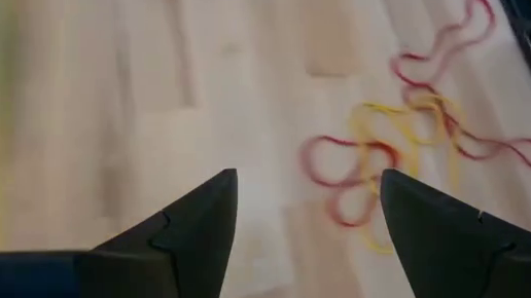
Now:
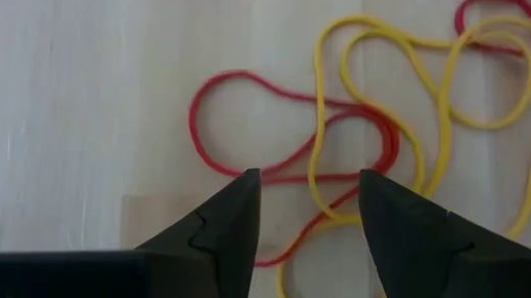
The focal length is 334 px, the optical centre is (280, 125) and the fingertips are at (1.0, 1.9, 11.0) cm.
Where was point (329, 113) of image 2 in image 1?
[366, 149]
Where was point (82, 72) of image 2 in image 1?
[248, 148]
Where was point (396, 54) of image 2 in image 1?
[385, 117]
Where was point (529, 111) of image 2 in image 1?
[443, 133]
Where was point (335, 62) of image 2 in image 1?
[361, 124]
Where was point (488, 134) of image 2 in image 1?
[430, 146]
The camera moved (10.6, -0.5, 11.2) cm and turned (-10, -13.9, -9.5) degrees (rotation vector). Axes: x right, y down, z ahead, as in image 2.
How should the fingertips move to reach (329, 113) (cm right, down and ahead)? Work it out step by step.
Match in image 1: (366, 149)
Lens distortion: small
Corrected for the turn = (366, 149) rotated by (10, 13.9, 9.5) degrees = (459, 112)
Parallax in x = 459 - 329 = 130 px
Pixels from centre = 459 - 280 = 179 px
Depth = (focal length · move right - pixels from centre · move ahead) / parallax = (334 · 10.6 - 179 · 11.2) / 130 = (3540.4 - 2004.8) / 130 = 1535.6 / 130 = 11.8 cm
Right of the camera = (x - centre x) · depth / focal length = (329 - 280) · 11.8 / 334 = 1.7 cm
Down from the camera = (y - centre y) · depth / focal length = (113 - 125) · 11.8 / 334 = -0.4 cm
Offset = (right, down, depth) - fingertips = (1.7, -0.4, 11.8) - (1.0, 1.9, 11.0) = (0.7, -2.3, 0.8) cm
Would the fingertips close on that exact spot? no
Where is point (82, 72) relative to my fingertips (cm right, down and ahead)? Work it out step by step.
Match in image 1: (248, 148)
Lens distortion: small
Corrected for the turn = (248, 148) rotated by (10, 13.9, 9.5) degrees = (331, 91)
Parallax in x = 331 - 82 = 249 px
Pixels from centre = 331 - 280 = 51 px
Depth = (focal length · move right - pixels from centre · move ahead) / parallax = (334 · 10.6 - 51 · 11.2) / 249 = (3540.4 - 571.2) / 249 = 2969.2 / 249 = 11.9 cm
Right of the camera = (x - centre x) · depth / focal length = (82 - 280) · 11.9 / 334 = -7.1 cm
Down from the camera = (y - centre y) · depth / focal length = (72 - 125) · 11.9 / 334 = -1.9 cm
Offset = (right, down, depth) - fingertips = (-7.1, -1.9, 11.9) - (1.0, 1.9, 11.0) = (-8.1, -3.8, 0.9) cm
Would the fingertips close on that exact spot? no
